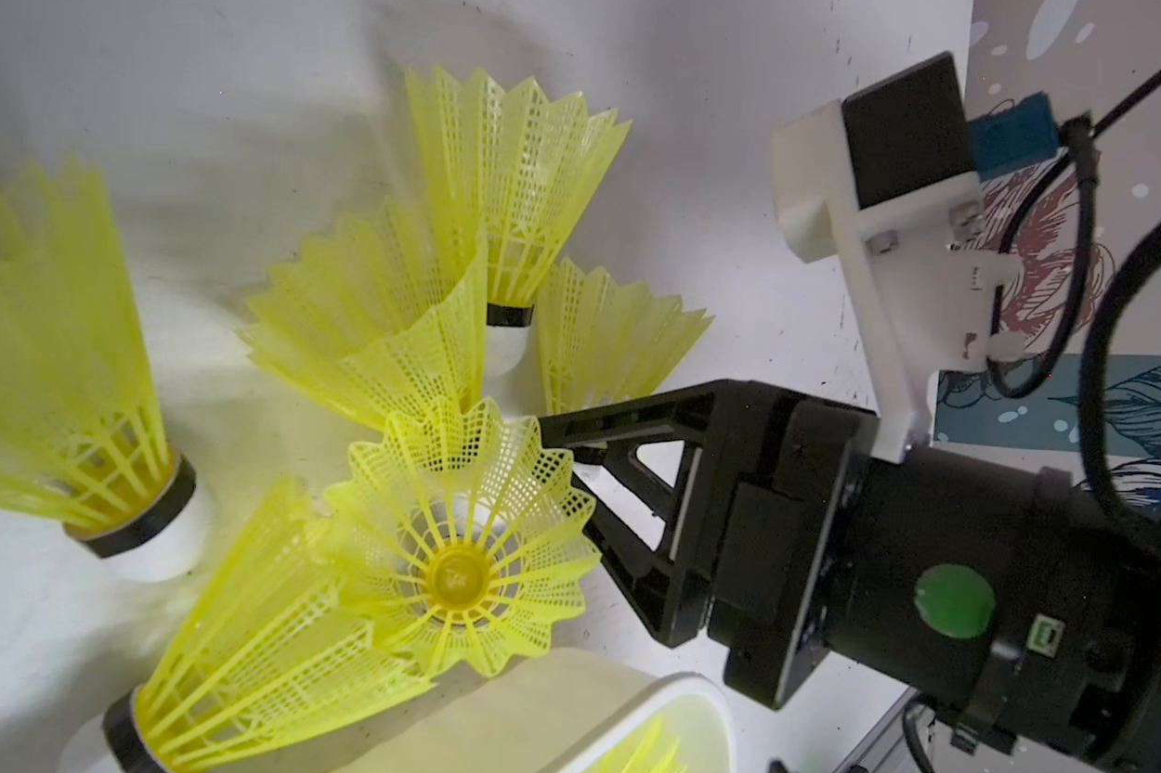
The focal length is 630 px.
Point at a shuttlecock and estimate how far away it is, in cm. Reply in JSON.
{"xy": [460, 549], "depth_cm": 19.2}
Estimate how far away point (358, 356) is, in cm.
13.4
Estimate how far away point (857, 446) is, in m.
0.139
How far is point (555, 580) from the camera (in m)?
0.170
